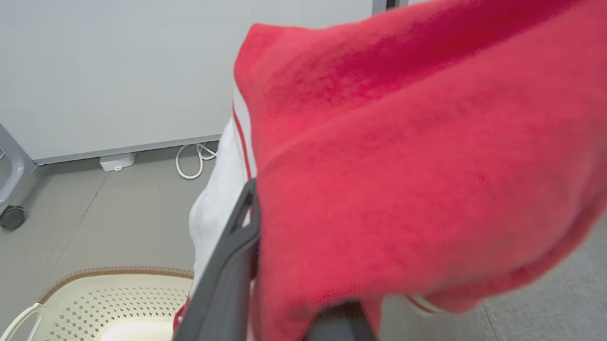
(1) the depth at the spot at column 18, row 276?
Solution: 62.4 cm
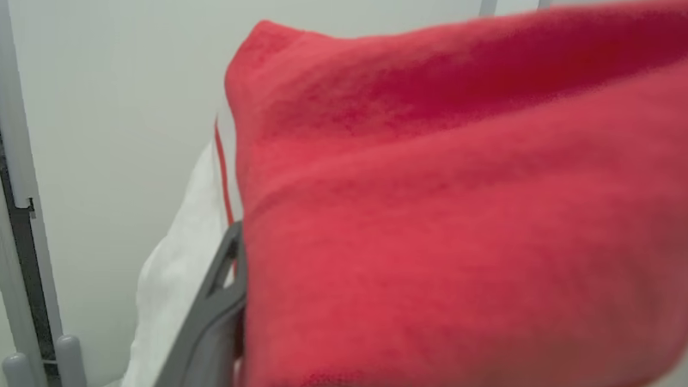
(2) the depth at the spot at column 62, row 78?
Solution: 53.2 cm
